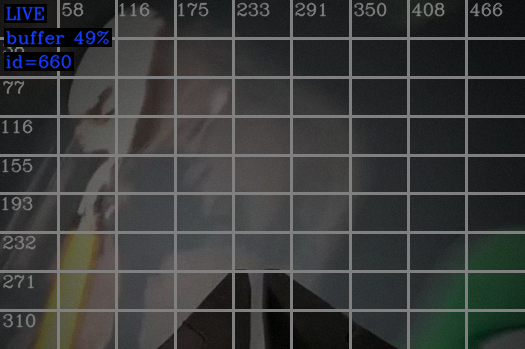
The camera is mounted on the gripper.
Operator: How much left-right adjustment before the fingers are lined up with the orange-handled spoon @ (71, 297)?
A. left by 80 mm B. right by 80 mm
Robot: A.
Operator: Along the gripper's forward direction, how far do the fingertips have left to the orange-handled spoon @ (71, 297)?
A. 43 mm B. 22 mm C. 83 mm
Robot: C.
